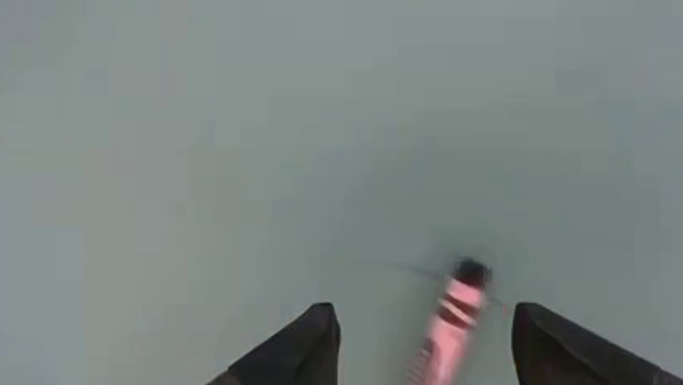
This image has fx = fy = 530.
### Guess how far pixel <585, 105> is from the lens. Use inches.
5 inches

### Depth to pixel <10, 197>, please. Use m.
0.17 metres

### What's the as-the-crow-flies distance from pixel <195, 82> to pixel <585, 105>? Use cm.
11 centimetres

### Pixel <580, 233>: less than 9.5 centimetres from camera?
No

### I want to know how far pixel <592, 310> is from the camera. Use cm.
14 centimetres

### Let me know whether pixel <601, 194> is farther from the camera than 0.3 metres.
No

